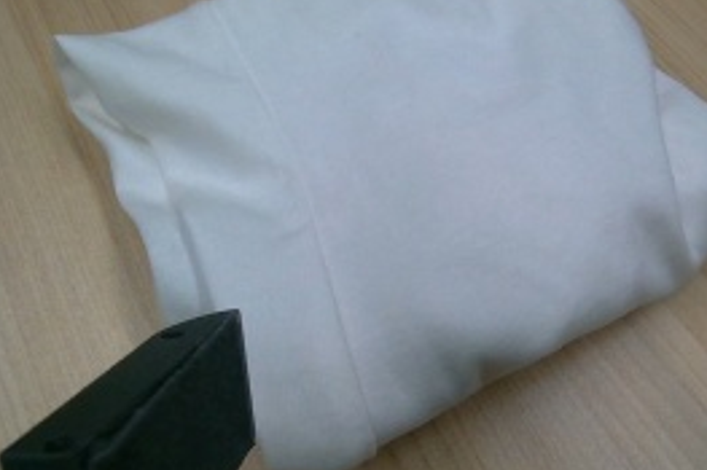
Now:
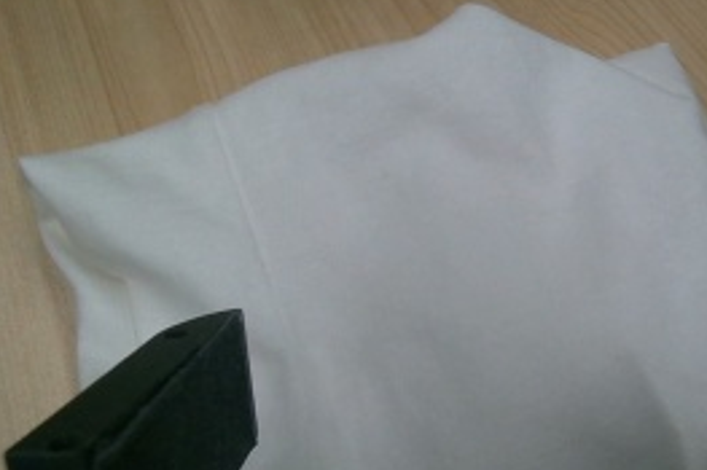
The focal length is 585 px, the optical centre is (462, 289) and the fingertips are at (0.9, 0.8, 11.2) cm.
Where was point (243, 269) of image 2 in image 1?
[249, 108]
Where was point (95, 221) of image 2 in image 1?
[124, 81]
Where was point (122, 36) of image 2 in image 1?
out of view
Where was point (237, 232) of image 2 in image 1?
[241, 84]
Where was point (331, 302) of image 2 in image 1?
[324, 127]
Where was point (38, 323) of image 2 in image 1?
[75, 184]
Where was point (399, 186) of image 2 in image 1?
[369, 42]
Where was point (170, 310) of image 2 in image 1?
[190, 155]
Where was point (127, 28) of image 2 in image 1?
out of view
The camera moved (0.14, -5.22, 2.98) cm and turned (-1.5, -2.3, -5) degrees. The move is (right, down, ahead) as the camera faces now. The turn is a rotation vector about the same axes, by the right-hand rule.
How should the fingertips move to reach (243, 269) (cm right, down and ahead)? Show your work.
Match in image 1: (249, 108)
Lens distortion: small
With the camera's turn undone = (249, 108) rotated by (1.5, 2.3, 5) degrees = (291, 77)
Parallax in y = 77 - 269 = -192 px
Pixels from centre = 77 - 289 = -212 px
Depth = (focal length * move down - pixels from centre * move ahead) / parallax = (585 * (-5.22) - (-212) * 2.98) / (-192) = (-3053.7 - (-631.76)) / (-192) = -2421.94 / (-192) = 12.6 cm
Right of the camera = (x - centre x) * depth / focal length = (243 - 462) * 12.6 / 585 = -4.7 cm
Down from the camera = (y - centre y) * depth / focal length = (269 - 289) * 12.6 / 585 = -0.4 cm
Offset = (right, down, depth) - fingertips = (-4.7, -0.4, 12.6) - (0.9, 0.8, 11.2) = (-5.6, -1.2, 1.4) cm
Would the fingertips close on that exact spot? no
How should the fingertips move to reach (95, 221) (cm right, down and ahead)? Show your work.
Match in image 1: (124, 81)
Lens distortion: small
With the camera's turn undone = (124, 81) rotated by (1.5, 2.3, 5) degrees = (171, 41)
Parallax in y = 41 - 221 = -180 px
Pixels from centre = 41 - 289 = -248 px
Depth = (focal length * move down - pixels from centre * move ahead) / parallax = (585 * (-5.22) - (-248) * 2.98) / (-180) = (-3053.7 - (-739.04)) / (-180) = -2314.66 / (-180) = 12.9 cm
Right of the camera = (x - centre x) * depth / focal length = (95 - 462) * 12.9 / 585 = -8.1 cm
Down from the camera = (y - centre y) * depth / focal length = (221 - 289) * 12.9 / 585 = -1.5 cm
Offset = (right, down, depth) - fingertips = (-8.1, -1.5, 12.9) - (0.9, 0.8, 11.2) = (-9.0, -2.3, 1.7) cm
Would the fingertips close on that exact spot? no
